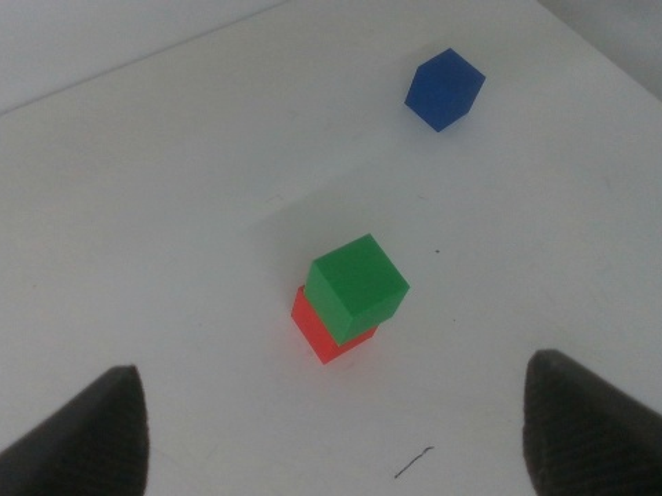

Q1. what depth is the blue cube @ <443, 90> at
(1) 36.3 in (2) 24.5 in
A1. (2)

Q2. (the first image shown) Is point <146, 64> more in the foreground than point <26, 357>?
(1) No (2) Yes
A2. (1)

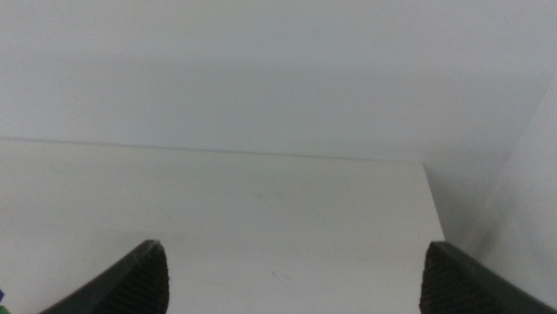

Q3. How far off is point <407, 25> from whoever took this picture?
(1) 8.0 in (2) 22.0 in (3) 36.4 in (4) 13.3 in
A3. (2)

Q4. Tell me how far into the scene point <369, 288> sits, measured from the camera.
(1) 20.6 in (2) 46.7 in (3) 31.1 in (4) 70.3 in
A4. (1)

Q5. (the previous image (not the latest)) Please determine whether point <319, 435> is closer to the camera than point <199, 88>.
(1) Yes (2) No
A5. (1)

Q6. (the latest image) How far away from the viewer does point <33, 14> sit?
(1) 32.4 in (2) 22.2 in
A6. (2)

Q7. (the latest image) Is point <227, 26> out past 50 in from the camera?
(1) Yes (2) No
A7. (2)

